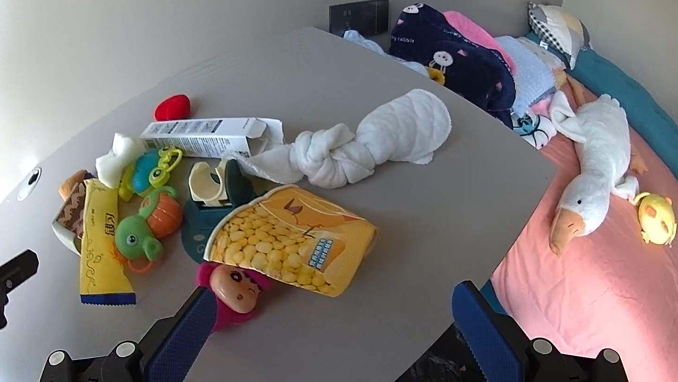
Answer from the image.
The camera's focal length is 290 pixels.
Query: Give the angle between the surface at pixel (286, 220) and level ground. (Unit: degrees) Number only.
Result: 33
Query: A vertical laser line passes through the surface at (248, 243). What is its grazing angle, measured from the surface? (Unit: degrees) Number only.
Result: 76
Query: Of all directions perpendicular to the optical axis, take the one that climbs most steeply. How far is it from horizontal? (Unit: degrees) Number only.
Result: 39
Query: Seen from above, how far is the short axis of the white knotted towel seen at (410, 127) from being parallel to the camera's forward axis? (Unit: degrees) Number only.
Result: 28
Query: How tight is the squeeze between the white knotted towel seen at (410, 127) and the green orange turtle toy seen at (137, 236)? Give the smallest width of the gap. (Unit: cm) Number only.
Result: 5.9
